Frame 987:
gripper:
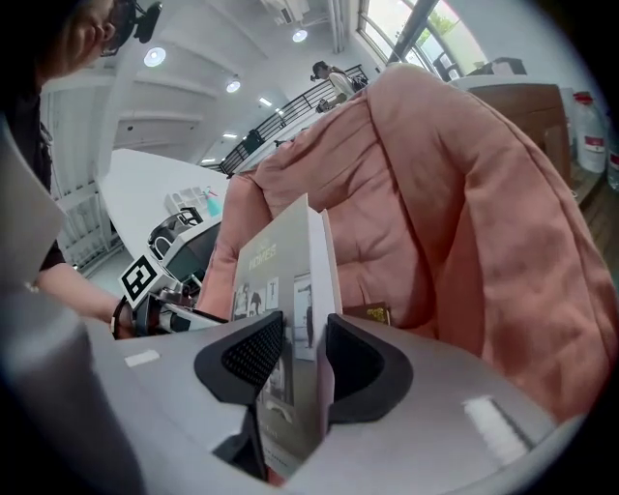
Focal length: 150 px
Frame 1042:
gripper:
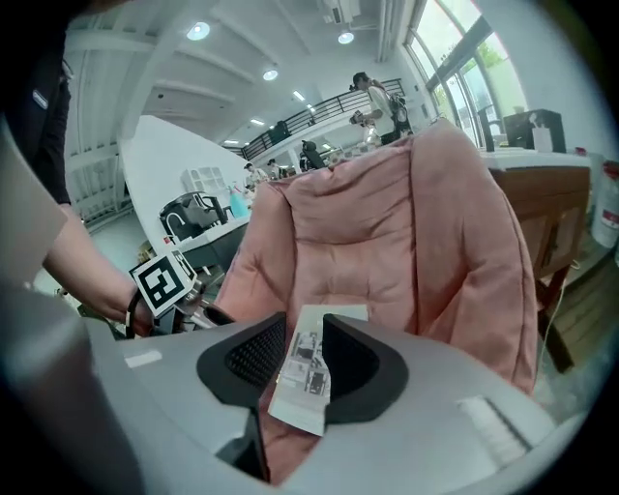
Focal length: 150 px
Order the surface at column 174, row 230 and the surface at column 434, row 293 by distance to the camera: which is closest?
the surface at column 434, row 293
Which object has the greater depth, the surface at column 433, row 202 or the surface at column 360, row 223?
the surface at column 360, row 223
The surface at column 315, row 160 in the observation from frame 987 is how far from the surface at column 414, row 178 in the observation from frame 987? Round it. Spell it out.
twenty-two centimetres
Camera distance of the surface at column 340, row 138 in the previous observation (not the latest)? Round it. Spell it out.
twenty-eight centimetres
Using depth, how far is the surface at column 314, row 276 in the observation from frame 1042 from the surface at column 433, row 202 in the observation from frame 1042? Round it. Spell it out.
thirty-five centimetres
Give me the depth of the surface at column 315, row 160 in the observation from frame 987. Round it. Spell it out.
thirty-two centimetres
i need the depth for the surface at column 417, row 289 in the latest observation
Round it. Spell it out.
twenty-six centimetres
